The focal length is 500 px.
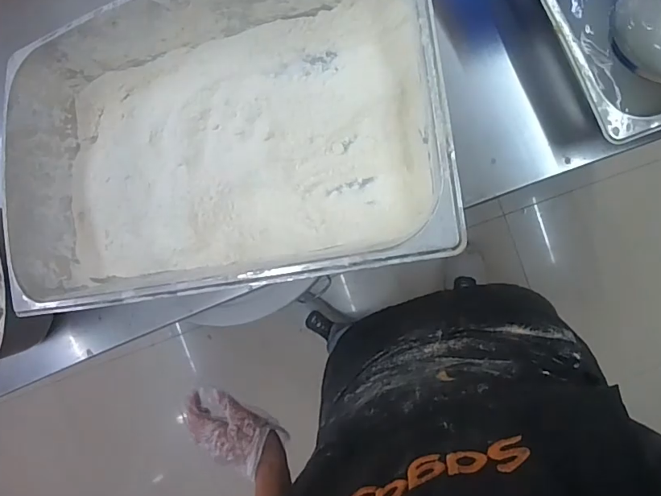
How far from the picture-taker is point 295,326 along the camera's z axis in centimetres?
148.2

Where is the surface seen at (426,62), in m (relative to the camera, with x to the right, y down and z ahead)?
(0.077, -0.160, 0.400)

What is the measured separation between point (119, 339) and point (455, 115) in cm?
53.9

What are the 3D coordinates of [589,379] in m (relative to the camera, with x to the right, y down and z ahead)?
(0.240, 0.127, 0.413)

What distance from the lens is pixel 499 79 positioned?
1.705ft

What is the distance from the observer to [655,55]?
1.404 ft

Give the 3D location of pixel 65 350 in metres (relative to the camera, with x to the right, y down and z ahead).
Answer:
(-0.415, 0.149, 0.670)

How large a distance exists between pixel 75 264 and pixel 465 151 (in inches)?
21.19

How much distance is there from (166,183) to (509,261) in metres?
1.039

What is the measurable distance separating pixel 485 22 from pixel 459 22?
3.1 centimetres

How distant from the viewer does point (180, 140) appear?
0.590 m

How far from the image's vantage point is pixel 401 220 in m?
0.537

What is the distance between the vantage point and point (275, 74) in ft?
1.901

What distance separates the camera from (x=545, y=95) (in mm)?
526

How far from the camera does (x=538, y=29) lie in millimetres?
516

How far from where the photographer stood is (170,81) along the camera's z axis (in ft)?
1.987
